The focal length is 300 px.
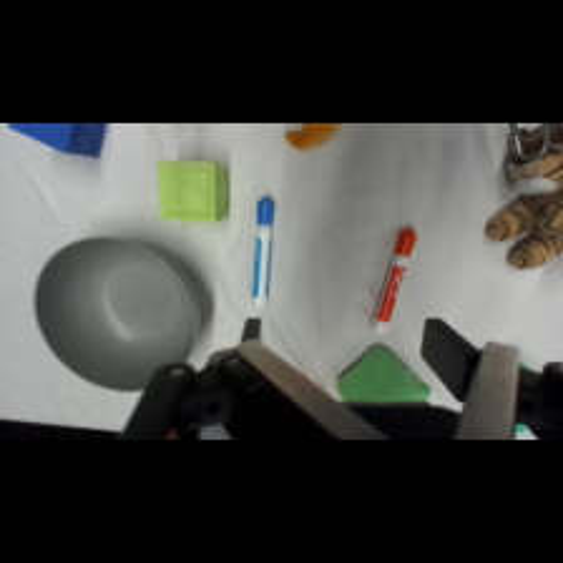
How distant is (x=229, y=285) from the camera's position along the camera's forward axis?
1.186ft

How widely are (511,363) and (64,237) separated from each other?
16.93 inches

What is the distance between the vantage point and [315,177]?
1.057ft

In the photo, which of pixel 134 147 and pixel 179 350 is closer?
pixel 134 147

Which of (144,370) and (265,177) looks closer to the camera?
(265,177)

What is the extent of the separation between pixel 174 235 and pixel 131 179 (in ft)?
0.242

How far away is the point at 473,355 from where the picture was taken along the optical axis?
112 millimetres

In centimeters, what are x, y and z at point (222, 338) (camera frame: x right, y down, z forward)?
(-7.5, 6.6, 38.1)

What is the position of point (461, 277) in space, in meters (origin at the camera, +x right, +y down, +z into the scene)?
(0.199, -0.008, 0.338)

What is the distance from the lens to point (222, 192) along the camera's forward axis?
1.013 ft

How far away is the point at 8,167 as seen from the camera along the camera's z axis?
0.341 metres

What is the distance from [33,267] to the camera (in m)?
0.372

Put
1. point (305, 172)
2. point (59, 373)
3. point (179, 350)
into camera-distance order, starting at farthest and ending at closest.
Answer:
point (59, 373), point (179, 350), point (305, 172)

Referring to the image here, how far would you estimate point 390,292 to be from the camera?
33.1 centimetres

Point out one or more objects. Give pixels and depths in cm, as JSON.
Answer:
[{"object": "blue block", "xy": [61, 136], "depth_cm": 28.3}, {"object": "blue pen", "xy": [262, 250], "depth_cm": 33.3}, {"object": "red pen", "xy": [395, 275], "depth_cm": 32.6}, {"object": "green cube", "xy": [194, 192], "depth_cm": 28.7}, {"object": "grey bowl", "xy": [116, 310], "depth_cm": 37.6}, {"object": "striped plush toy", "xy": [536, 202], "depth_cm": 29.4}]

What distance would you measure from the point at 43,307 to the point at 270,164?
28.6 centimetres

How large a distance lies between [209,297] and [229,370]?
0.275 m

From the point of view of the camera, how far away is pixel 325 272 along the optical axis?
349 mm
